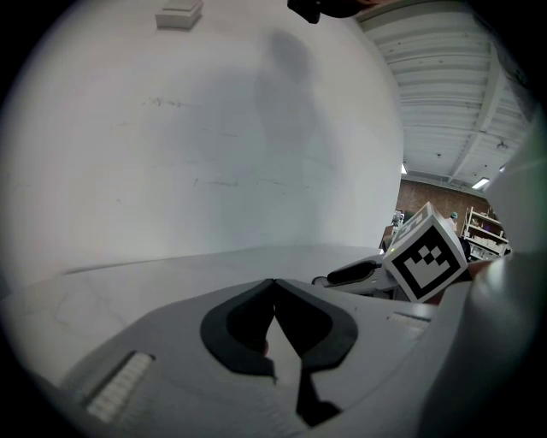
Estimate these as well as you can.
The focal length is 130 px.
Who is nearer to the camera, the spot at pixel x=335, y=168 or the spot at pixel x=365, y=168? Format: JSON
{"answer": "spot at pixel x=335, y=168"}

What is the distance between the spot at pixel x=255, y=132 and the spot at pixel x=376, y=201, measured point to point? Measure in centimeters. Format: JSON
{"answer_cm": 85.9}

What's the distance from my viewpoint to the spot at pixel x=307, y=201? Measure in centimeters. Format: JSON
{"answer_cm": 38.3}

